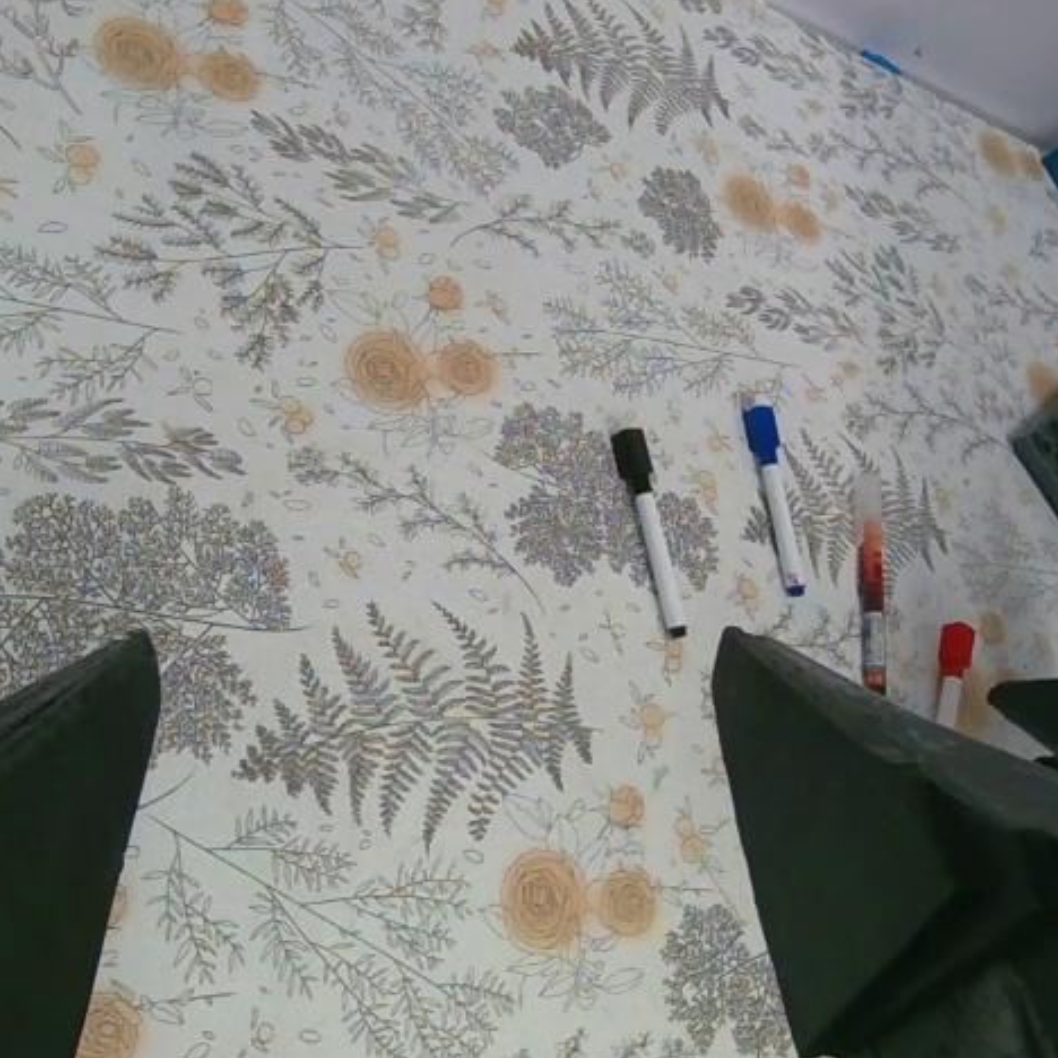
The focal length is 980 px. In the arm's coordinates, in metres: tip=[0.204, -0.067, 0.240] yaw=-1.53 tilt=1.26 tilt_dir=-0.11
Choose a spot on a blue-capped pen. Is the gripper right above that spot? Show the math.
Blue-capped pen: at (762, 428)
Going straight down, the gripper lands at: (172, 793)
Gap right in the image ~ 0.287 m
Gap up in the image ~ 0.201 m
Image right, in the arm's axes = (cos(yaw), sin(yaw)) = (cos(-1.53), sin(-1.53)) = (0.041, -0.999)
Image up, in the arm's axes = (-sin(yaw), cos(yaw)) = (0.999, 0.041)
Move = gap right * image right + gap up * image up = 0.287 * (0.041, -0.999) + 0.201 * (0.999, 0.041) = (0.213, -0.278) m
Goal = tip + move = (0.204, -0.067) + (0.213, -0.278) = (0.417, -0.345) m
Length of the move = sqrt(0.213**2 + (-0.278)**2) = 0.350 m
Lined up (within 0.02 m)? 0.350 >= 0.02, so no
